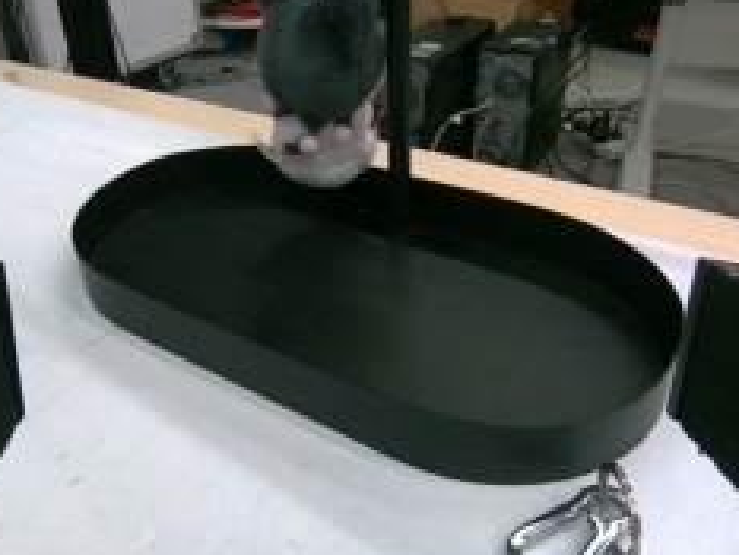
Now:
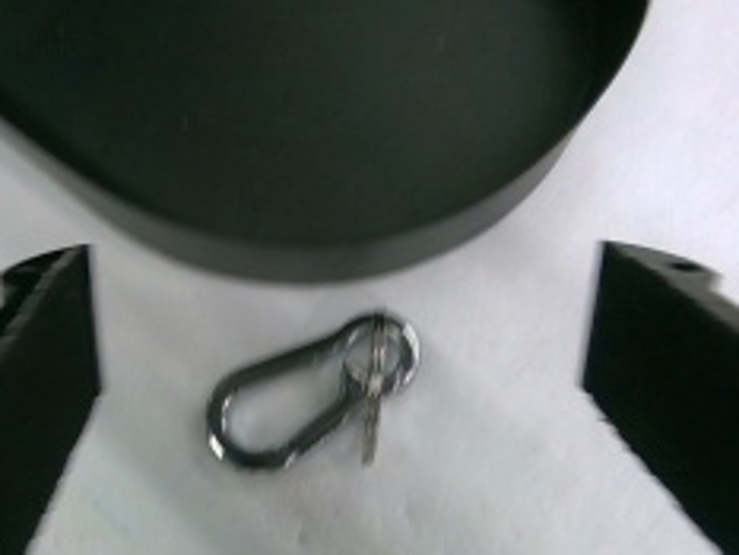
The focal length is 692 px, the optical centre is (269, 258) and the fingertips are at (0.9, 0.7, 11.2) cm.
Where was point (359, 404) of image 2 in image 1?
[608, 541]
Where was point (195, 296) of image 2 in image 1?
[469, 497]
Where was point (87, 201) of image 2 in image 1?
[382, 450]
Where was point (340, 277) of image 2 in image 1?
[560, 474]
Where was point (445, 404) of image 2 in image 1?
[663, 543]
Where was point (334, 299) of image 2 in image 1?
[561, 488]
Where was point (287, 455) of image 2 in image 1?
out of view
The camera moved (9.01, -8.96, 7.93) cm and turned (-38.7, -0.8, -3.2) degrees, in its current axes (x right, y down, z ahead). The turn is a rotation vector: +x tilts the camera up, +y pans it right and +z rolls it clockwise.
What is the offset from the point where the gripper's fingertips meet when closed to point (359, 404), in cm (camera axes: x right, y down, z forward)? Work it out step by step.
Same point in image 1: (608, 541)
Lens distortion: small
Corrected for the turn = (608, 541) rotated by (38.7, 0.8, 3.2) degrees = (603, 73)
Disparity in y = 73 - 404 = -331 px
Pixels from centre = 73 - 258 = -185 px
Depth = (focal length * move down - pixels from centre * move ahead) / disparity = (692 * (-8.96) - (-185) * 7.93) / (-331) = (-6200.32 - (-1467.05)) / (-331) = -4733.27 / (-331) = 14.3 cm
Right of the camera = (x - centre x) * depth / focal length = (359 - 269) * 14.3 / 692 = 1.9 cm
Down from the camera = (y - centre y) * depth / focal length = (404 - 258) * 14.3 / 692 = 3.0 cm
Offset = (right, down, depth) - fingertips = (1.9, 3.0, 14.3) - (0.9, 0.7, 11.2) = (1.0, 2.3, 3.1) cm
Is that point where the fingertips would close? no
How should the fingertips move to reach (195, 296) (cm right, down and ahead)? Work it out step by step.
Same point in image 1: (469, 497)
Lens distortion: small
Corrected for the turn = (469, 497) rotated by (38.7, 0.8, 3.2) degrees = (479, 23)
Disparity in x = 479 - 195 = 284 px
Pixels from centre = 479 - 269 = 210 px
Depth = (focal length * move right - pixels from centre * move ahead) / disparity = (692 * 9.01 - 210 * 7.93) / 284 = (6234.92 - 1665.3) / 284 = 4569.62 / 284 = 16.1 cm
Right of the camera = (x - centre x) * depth / focal length = (195 - 269) * 16.1 / 692 = -1.7 cm
Down from the camera = (y - centre y) * depth / focal length = (296 - 258) * 16.1 / 692 = 0.9 cm
Offset = (right, down, depth) - fingertips = (-1.7, 0.9, 16.1) - (0.9, 0.7, 11.2) = (-2.6, 0.2, 4.9) cm
Is that point where the fingertips would close? no
